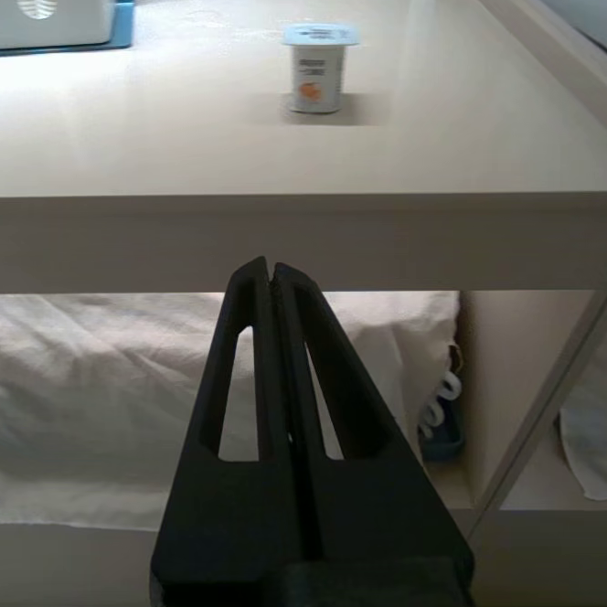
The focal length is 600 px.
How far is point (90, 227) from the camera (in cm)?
45.6
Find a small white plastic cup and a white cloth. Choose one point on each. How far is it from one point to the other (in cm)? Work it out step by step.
Small white plastic cup: at (317, 39), depth ≈ 49.3 cm
White cloth: at (58, 375), depth ≈ 76.9 cm
Difference in the image plane ≈ 42.5 cm
Depth difference = 76.9 - 49.3 = 27.6 cm
Total distance = √(difference in the image plane² + depth difference²) = √(42.5² + 27.6²) = 50.7 cm
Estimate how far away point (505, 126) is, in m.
0.501
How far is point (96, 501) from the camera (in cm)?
79.6
